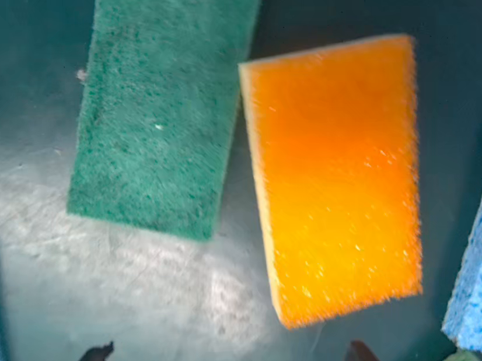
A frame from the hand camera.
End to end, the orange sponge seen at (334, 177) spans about 11.5 centimeters.
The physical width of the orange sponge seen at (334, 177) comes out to 7.4 centimeters.
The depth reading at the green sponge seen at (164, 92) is 17.5 centimeters.
